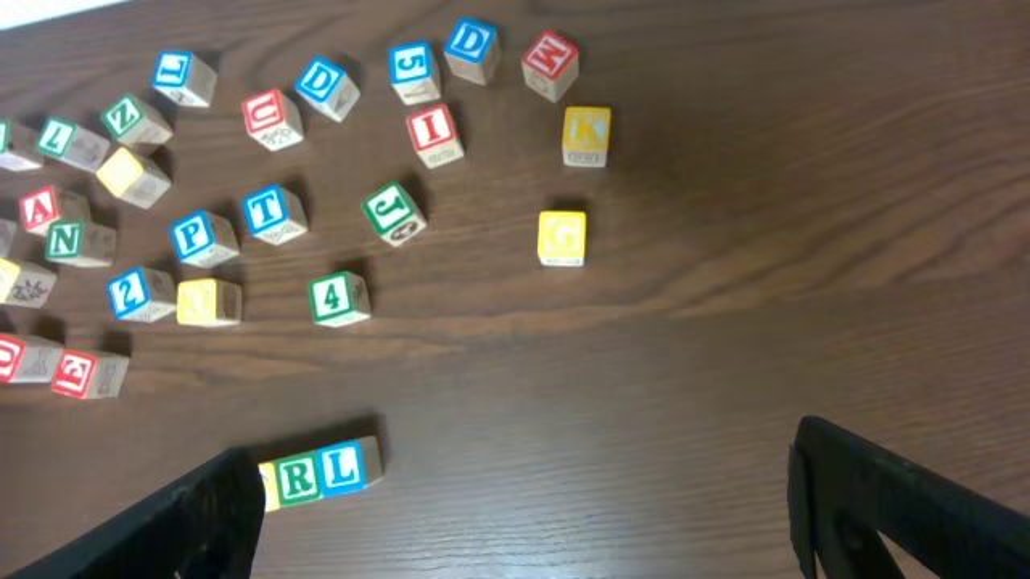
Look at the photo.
in the picture, is the separate green-bordered cube at pixel (338, 291) down or up relative to the wooden letter block at pixel (549, 61)? Answer: Down
If the gripper fingers can only open to 20 mm, is the separate green-bordered cube at pixel (338, 291) too wide to fit between them? (yes/no) Answer: Yes
From this view, does the wooden letter block at pixel (549, 61) appear wider than 68 mm? (yes/no) Answer: No
